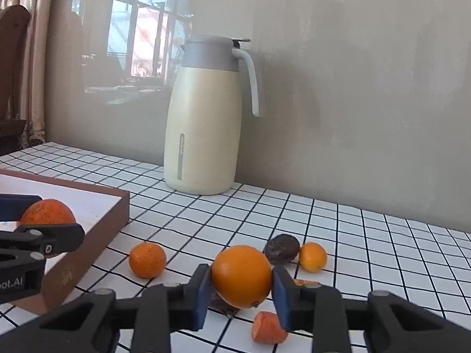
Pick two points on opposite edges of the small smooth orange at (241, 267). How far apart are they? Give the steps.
Physical size ~ 3.0 cm
Endpoints: (241, 245), (241, 308)
Apparent size = 308 - 245 = 63 px
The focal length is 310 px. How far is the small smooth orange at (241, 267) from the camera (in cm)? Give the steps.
Distance from the camera = focal length * physical size / apparent size = 310 * 3.0 / 63 = 14.8 cm
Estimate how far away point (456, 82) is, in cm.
46.7
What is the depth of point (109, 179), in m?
0.564
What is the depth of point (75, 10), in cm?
65.4
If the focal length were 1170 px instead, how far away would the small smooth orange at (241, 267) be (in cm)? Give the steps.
Distance from the camera = focal length * physical size / apparent size = 1170 * 3.0 / 63 = 55.7 cm
